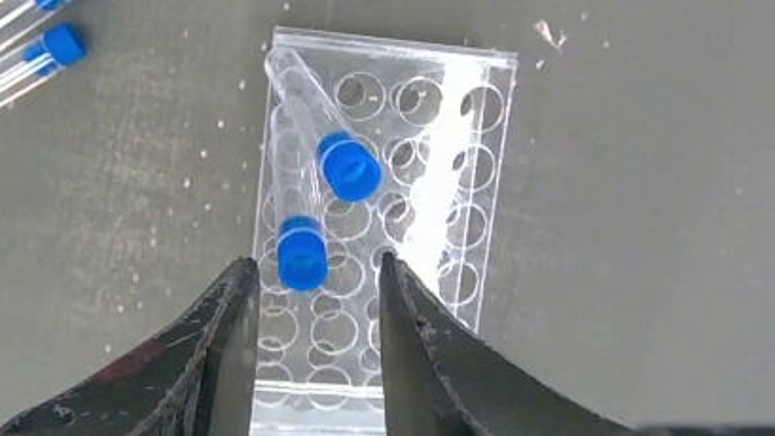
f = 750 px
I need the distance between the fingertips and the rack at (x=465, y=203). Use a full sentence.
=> The Euclidean distance from the gripper fingertips to the rack at (x=465, y=203) is 5.2 in.
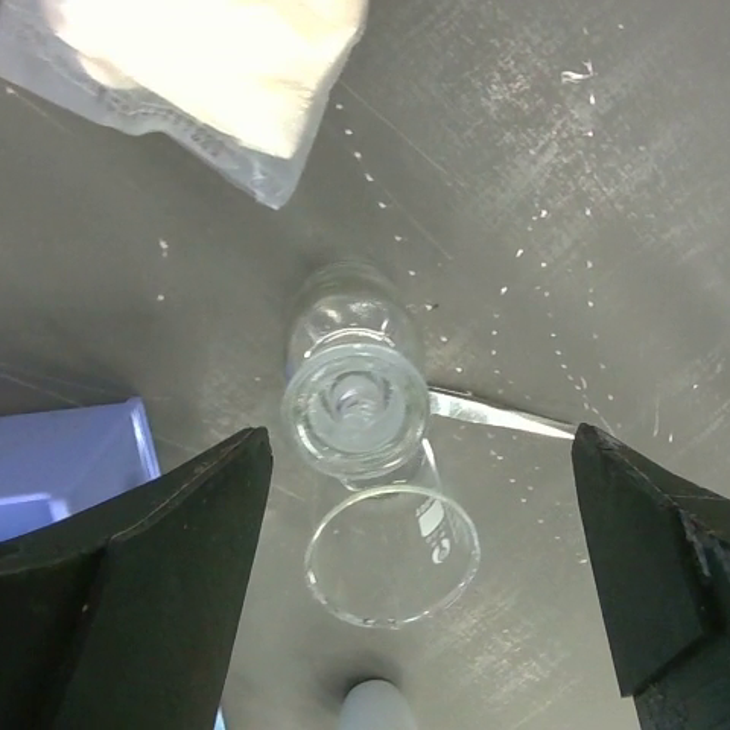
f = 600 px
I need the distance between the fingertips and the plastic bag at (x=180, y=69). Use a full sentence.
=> The Euclidean distance from the gripper fingertips to the plastic bag is 5.4 in.
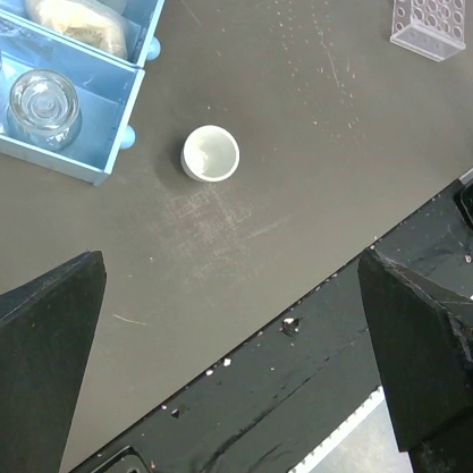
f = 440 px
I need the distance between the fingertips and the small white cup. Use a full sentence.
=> The Euclidean distance from the gripper fingertips to the small white cup is 9.3 in.
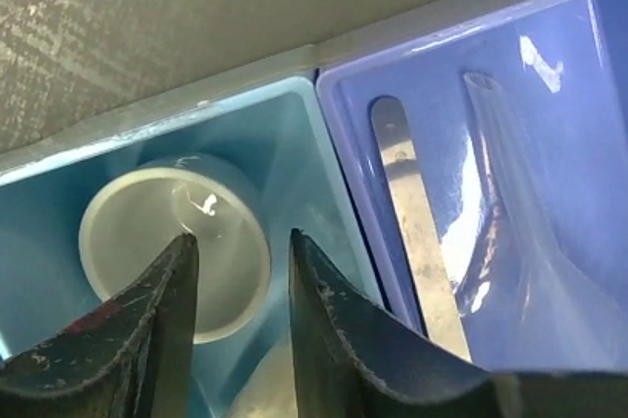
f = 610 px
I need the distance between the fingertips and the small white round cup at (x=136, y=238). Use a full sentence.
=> The Euclidean distance from the gripper fingertips to the small white round cup at (x=136, y=238) is 1.1 in.
